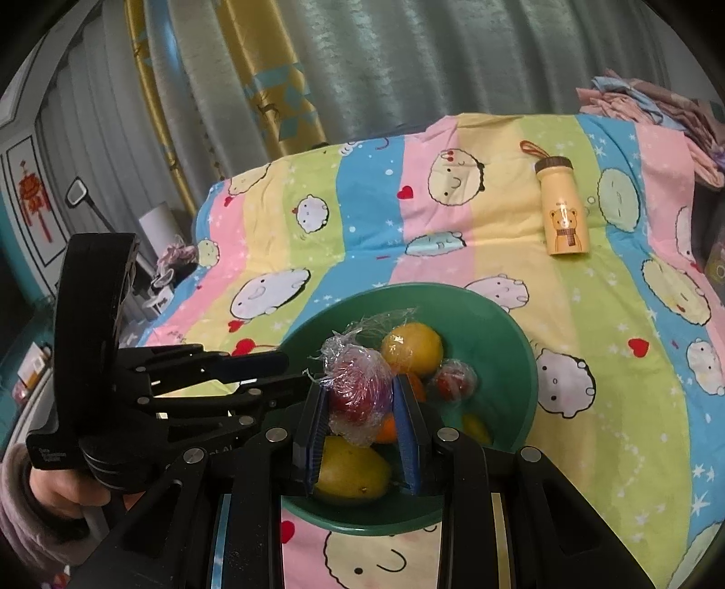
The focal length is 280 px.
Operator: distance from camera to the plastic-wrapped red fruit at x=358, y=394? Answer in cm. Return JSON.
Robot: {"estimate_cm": 10.6}
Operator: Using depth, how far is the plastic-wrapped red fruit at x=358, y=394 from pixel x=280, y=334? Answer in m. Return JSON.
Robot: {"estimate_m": 0.295}
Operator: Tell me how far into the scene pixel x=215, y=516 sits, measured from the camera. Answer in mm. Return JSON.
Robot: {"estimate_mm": 52}
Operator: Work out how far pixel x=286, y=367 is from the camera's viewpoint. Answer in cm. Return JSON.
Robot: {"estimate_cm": 20.5}
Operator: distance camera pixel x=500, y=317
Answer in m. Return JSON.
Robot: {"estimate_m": 0.185}
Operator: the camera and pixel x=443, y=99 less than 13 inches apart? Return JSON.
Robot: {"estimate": false}
